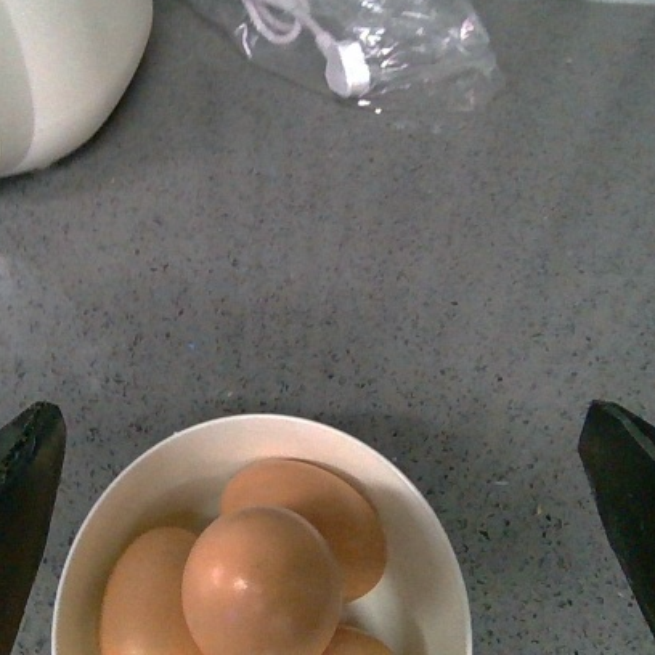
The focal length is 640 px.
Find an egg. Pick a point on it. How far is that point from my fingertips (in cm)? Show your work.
Where the fingertips would meet: pixel (306, 421), depth ≈ 10.0 cm
Egg: pixel (260, 591), depth ≈ 15.0 cm
Ahead = object depth - fingertip depth = 15.0 - 10.0 = 5.0 cm
Right of the fingertips ≈ -0.7 cm
Down from the fingertips ≈ 5.2 cm
Straight-line distance = sqrt(ahead^2 + right^2 + down^2) = sqrt(5.0^2 + (-0.7)^2 + 5.2^2) = 7.2 cm
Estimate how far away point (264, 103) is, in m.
0.410
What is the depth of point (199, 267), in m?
0.321
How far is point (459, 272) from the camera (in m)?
0.317
